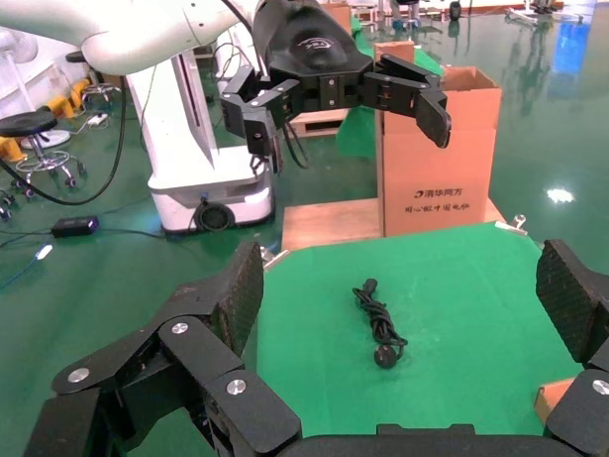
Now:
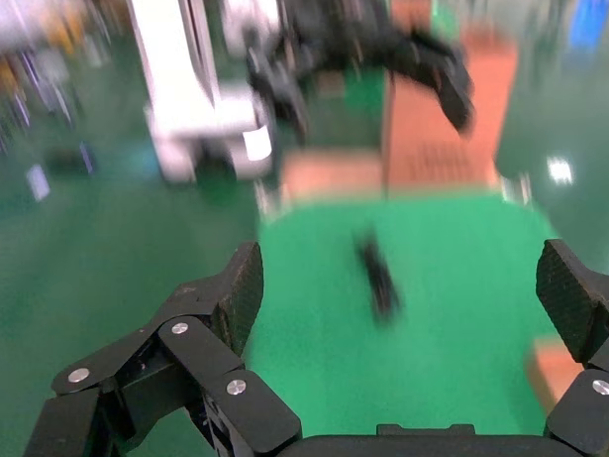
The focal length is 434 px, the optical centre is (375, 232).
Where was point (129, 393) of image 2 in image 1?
on the gripper
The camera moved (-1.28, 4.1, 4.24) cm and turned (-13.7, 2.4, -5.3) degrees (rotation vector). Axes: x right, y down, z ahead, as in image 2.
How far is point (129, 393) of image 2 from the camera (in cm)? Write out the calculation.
In image 1: it moves with the camera, so can't triangulate
Depth by eye ≈ 8.8 cm
